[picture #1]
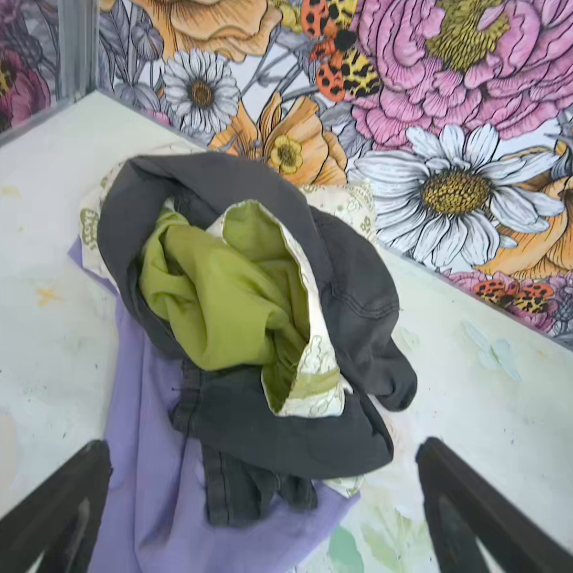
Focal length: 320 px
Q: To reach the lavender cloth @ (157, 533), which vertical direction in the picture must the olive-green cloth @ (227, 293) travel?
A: Down
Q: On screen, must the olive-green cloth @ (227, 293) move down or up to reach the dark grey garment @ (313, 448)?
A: Down
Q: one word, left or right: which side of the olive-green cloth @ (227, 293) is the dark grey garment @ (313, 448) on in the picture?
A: Right
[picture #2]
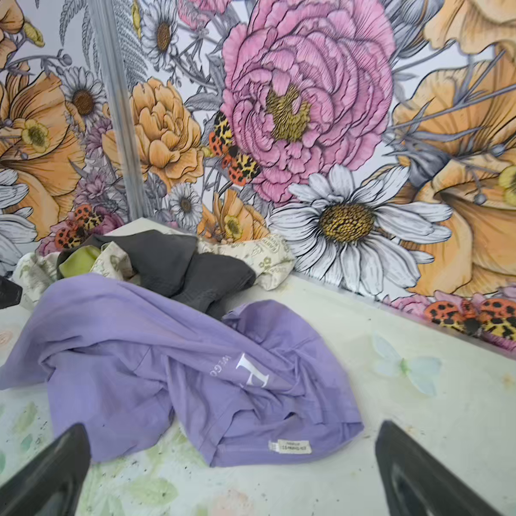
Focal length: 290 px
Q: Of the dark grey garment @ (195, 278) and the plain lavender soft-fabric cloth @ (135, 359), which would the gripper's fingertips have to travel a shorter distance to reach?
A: The plain lavender soft-fabric cloth
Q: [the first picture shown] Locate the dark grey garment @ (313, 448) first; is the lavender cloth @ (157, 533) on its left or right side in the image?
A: Left
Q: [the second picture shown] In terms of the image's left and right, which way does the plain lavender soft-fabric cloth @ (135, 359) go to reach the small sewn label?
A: Right
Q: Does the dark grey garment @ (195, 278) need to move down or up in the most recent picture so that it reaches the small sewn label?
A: Down
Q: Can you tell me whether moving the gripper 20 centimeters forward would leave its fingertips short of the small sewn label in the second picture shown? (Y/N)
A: N
